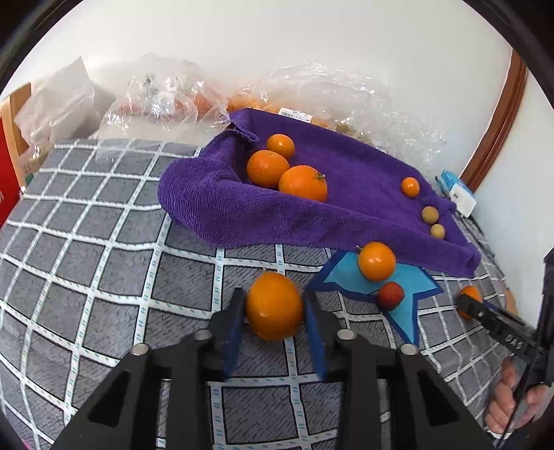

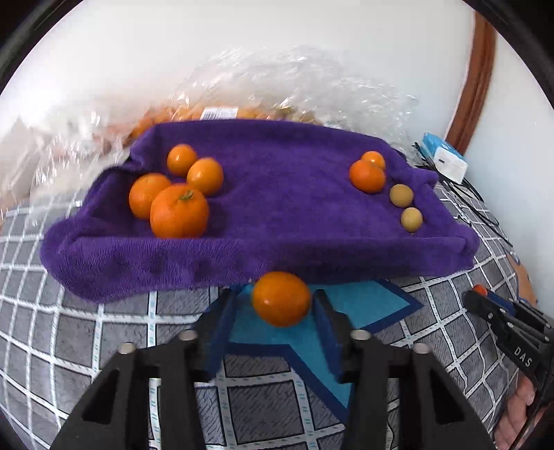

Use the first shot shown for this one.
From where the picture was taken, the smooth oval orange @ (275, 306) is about 10 centimetres away.
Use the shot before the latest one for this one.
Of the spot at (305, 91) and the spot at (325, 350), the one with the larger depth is the spot at (305, 91).
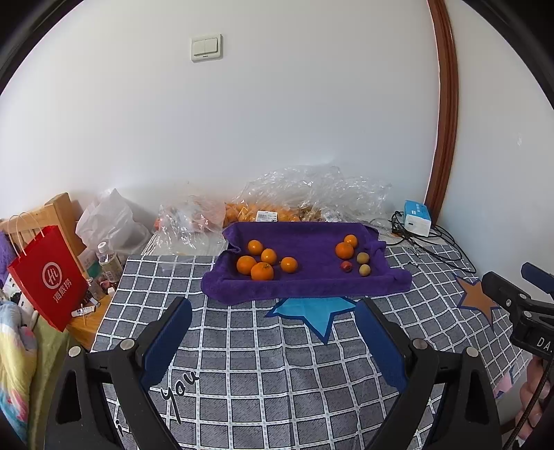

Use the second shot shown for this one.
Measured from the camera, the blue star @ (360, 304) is 13 centimetres away.
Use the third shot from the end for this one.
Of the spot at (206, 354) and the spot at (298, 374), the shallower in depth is the spot at (206, 354).
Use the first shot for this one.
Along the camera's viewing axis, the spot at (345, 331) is 8 centimetres out.
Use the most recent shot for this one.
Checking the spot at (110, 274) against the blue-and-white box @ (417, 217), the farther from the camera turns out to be the blue-and-white box @ (417, 217).
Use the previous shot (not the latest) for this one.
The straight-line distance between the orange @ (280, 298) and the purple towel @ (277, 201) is 10 centimetres.
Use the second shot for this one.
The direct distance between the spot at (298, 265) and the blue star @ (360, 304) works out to 5 centimetres.
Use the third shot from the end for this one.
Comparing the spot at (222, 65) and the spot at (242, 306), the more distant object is the spot at (222, 65).
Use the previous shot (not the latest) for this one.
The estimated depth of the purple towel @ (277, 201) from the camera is 18 centimetres.
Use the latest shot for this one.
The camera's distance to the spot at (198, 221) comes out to 49 centimetres.
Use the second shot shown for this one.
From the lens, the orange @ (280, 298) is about 10 centimetres away.
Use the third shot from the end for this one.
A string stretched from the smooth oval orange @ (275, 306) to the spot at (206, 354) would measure 4 centimetres.
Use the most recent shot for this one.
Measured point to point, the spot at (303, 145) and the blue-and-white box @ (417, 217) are 40 centimetres apart.
